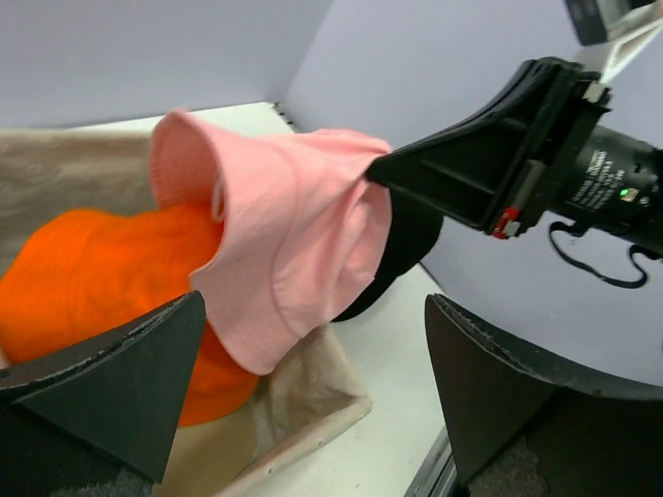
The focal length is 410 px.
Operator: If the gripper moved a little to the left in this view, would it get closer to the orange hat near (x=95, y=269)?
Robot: yes
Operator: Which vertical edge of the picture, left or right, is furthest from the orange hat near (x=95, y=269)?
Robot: right
